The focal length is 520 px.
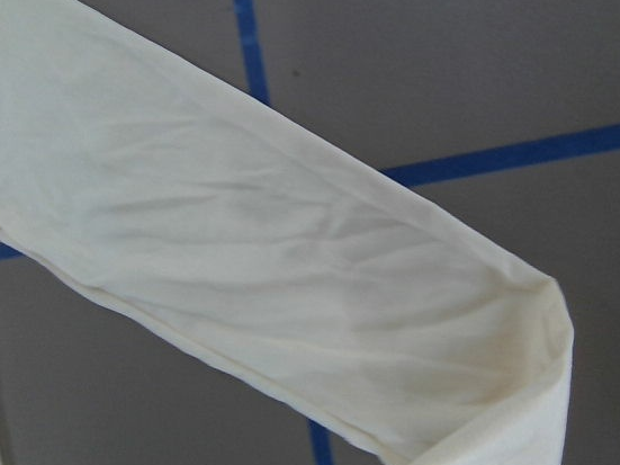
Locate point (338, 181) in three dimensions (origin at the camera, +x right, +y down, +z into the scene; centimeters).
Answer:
(1.3, -2.3, 24.0)

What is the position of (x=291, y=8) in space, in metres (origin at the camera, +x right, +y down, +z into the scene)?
(-0.008, -0.105, 0.243)

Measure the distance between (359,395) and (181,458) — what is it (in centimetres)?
10.9

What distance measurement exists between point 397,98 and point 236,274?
11.3 cm

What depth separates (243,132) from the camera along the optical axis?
0.835 ft

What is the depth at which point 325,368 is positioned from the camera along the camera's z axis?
0.811 ft

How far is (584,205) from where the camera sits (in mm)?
210

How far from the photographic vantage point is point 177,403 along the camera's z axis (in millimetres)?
279

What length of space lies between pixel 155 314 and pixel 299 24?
0.164m

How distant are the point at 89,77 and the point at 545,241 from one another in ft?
0.797

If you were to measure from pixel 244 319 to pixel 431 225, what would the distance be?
103 millimetres

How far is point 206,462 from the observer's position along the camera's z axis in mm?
276

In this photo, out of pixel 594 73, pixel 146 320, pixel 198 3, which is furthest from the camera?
pixel 146 320

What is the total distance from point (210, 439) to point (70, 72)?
211 millimetres

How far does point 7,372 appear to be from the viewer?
0.316 meters

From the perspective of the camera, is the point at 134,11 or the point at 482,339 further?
the point at 134,11

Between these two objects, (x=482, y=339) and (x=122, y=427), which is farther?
(x=122, y=427)

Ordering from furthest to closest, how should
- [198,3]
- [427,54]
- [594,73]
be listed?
[198,3], [427,54], [594,73]

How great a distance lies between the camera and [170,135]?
0.879 ft

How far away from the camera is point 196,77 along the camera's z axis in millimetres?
261

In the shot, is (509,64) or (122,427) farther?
(122,427)

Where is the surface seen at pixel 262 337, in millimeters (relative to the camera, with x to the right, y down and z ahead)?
(-23, 52, 257)

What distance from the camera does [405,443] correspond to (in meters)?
0.238
